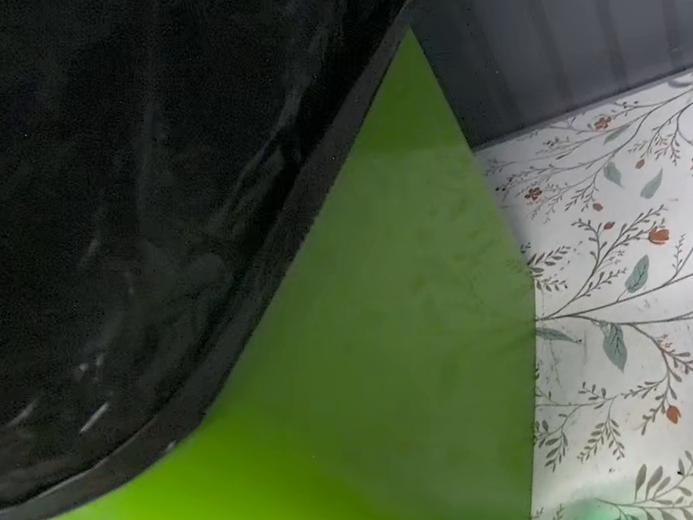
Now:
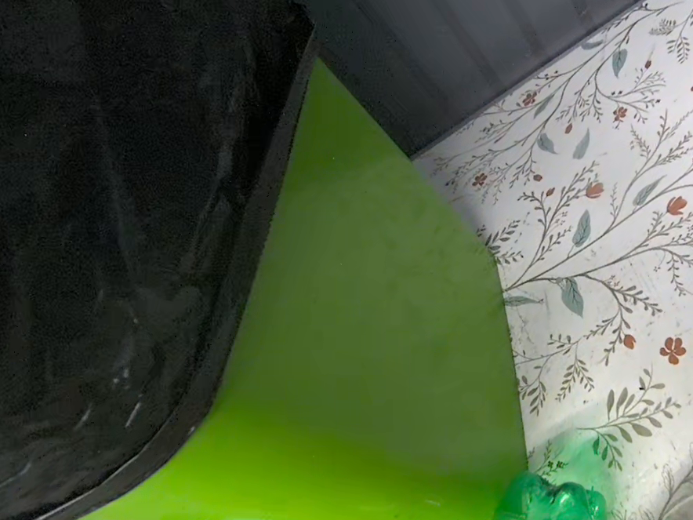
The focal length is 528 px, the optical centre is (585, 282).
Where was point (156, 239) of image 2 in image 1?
[186, 185]
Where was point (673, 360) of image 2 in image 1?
out of view
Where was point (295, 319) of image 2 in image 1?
[327, 318]
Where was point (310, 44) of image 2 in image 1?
[407, 4]
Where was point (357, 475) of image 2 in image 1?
out of view
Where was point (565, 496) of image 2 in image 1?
out of view
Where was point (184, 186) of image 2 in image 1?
[237, 126]
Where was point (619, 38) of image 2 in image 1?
out of view
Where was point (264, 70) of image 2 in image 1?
[355, 17]
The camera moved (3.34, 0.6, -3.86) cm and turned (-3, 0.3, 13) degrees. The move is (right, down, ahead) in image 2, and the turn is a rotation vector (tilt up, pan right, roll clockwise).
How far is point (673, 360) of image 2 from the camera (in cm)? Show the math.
Match in image 1: out of view, so can't triangulate
Estimated depth ≈ 33.4 cm
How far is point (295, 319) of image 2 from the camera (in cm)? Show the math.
Match in image 1: (327, 318)
Lens distortion: small
Without the rotation = (327, 318) rotated by (3, -0.3, -13) degrees = (336, 348)
Shift in x = 336 − 295 = 41 px
Pixels from centre = 336 − 585 = -249 px
Depth = (focal length × move right − pixels from centre × move ahead) ÷ shift = (528 × 3.34 − (-249) × (-3.86)) ÷ 41 = (1763.52 − 961.14) ÷ 41 = 802.38 ÷ 41 = 19.6 cm
